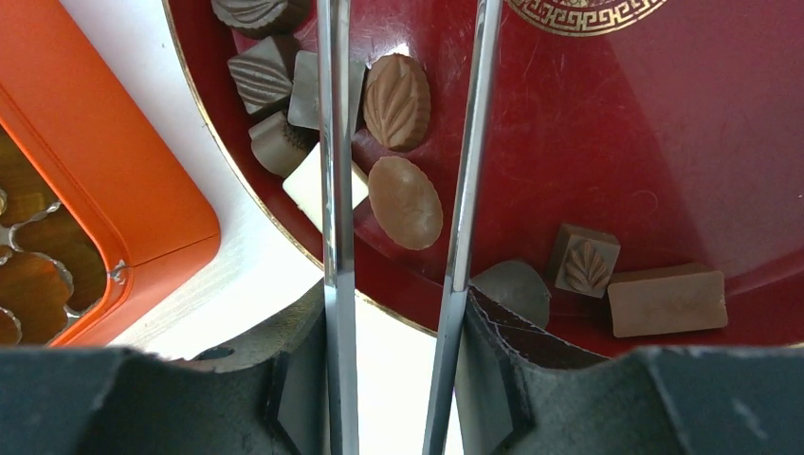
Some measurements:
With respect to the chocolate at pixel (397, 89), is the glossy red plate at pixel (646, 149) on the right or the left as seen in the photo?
Right

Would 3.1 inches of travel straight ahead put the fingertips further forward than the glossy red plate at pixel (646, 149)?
Yes

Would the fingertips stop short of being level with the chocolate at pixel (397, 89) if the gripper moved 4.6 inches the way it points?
No

